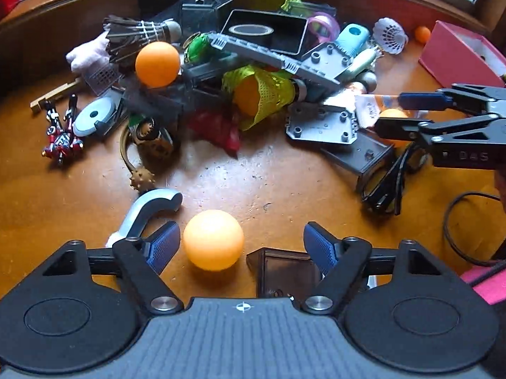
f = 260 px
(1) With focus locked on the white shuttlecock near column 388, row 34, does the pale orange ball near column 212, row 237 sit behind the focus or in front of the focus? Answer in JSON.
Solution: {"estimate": "in front of the focus"}
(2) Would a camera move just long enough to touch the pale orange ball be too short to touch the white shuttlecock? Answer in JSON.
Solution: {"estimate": "yes"}
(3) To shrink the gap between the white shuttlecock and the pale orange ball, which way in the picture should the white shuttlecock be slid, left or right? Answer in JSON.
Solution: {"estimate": "left"}
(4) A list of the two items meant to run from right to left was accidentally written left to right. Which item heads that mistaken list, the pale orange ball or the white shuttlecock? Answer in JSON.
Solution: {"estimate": "the pale orange ball"}
